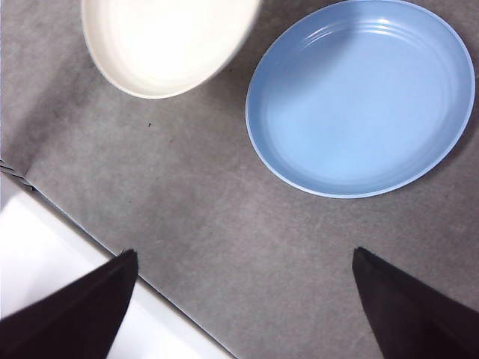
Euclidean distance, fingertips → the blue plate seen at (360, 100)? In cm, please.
25.7 cm
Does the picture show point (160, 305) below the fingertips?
yes
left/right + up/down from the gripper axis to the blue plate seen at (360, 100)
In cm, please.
right by 11.1 cm, up by 2.4 cm
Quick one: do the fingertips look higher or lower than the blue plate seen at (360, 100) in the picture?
lower
